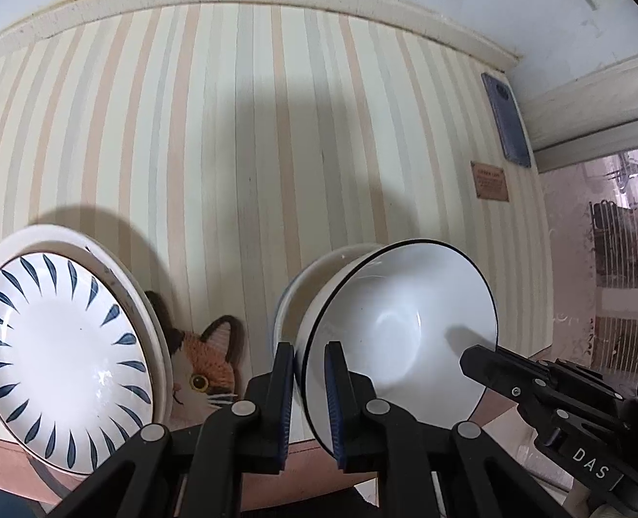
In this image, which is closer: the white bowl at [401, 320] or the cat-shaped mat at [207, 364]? the white bowl
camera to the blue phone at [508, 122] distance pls approximately 37.7 cm
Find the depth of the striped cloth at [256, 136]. approximately 25.1 cm
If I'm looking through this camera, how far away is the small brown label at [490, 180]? approximately 34.8 cm
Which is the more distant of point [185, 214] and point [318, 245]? point [318, 245]
